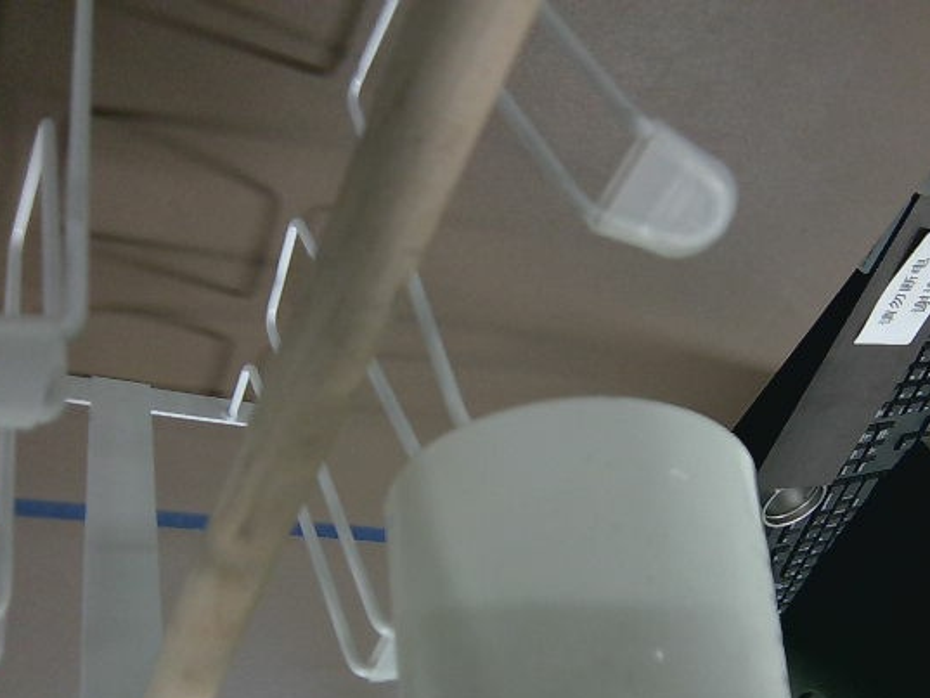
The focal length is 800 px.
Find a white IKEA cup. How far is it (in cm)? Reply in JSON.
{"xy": [584, 608], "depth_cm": 10.7}
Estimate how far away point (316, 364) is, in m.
0.113
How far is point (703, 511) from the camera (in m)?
0.118
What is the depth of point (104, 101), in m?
0.238
